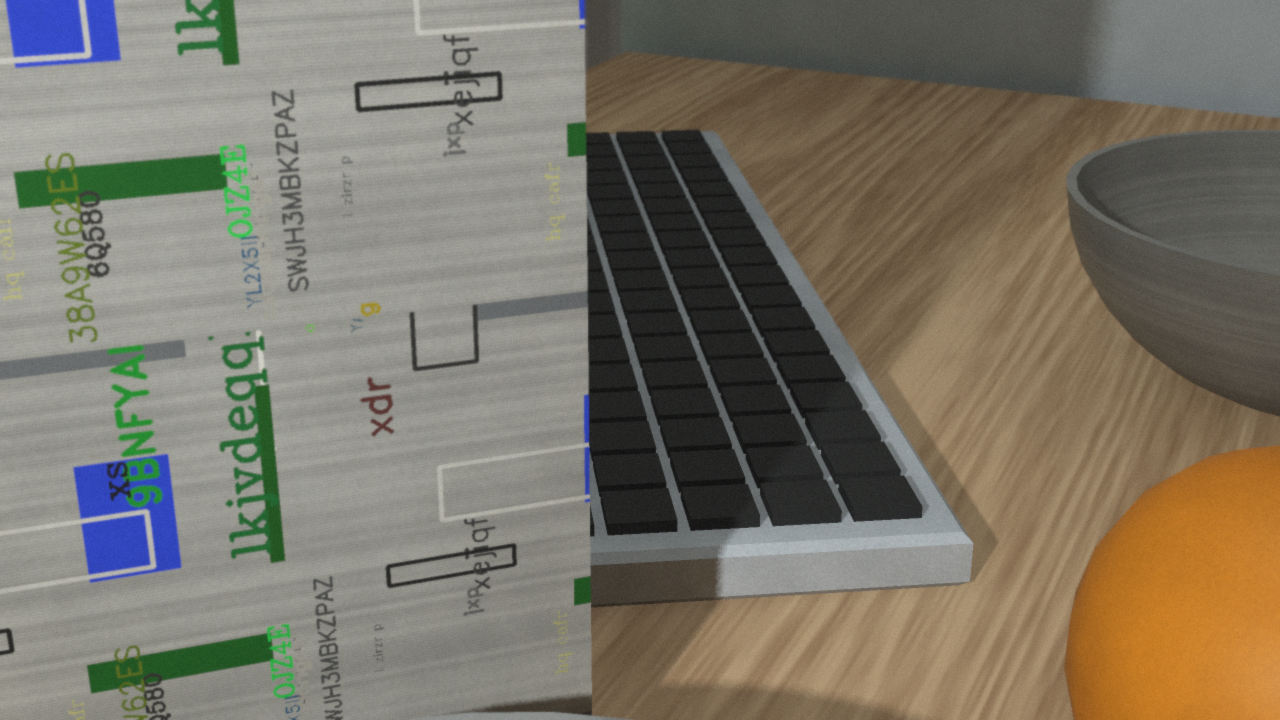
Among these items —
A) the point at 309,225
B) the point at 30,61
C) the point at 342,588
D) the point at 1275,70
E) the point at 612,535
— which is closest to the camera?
the point at 30,61

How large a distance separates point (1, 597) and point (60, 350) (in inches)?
1.69

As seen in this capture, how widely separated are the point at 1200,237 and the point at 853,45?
36.4cm

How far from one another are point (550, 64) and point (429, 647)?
105mm

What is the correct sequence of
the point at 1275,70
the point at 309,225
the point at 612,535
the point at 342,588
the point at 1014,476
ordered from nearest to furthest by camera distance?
the point at 309,225 < the point at 342,588 < the point at 612,535 < the point at 1014,476 < the point at 1275,70

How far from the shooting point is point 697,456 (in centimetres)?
40.6

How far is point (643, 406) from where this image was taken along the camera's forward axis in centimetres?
43.3

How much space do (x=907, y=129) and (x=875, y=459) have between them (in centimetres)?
38.3

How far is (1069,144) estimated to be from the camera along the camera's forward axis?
73.6 centimetres

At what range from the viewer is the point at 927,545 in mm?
375

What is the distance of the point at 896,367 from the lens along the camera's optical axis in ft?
1.644

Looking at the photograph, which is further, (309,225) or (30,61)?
(309,225)

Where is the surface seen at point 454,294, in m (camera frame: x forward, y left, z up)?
(0.270, 0.030, 0.011)

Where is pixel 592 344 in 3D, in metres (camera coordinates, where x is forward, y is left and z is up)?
(0.473, 0.014, 0.004)

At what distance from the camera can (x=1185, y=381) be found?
1.614ft

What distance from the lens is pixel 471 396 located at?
27.8 centimetres

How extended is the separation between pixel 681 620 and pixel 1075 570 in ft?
0.314

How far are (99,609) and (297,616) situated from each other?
3.2cm

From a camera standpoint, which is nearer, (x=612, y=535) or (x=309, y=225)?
(x=309, y=225)

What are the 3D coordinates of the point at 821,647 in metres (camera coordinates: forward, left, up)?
(0.358, -0.039, -0.062)

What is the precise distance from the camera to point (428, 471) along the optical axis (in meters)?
0.280

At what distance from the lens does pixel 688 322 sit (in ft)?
1.630

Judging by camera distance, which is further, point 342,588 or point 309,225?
point 342,588
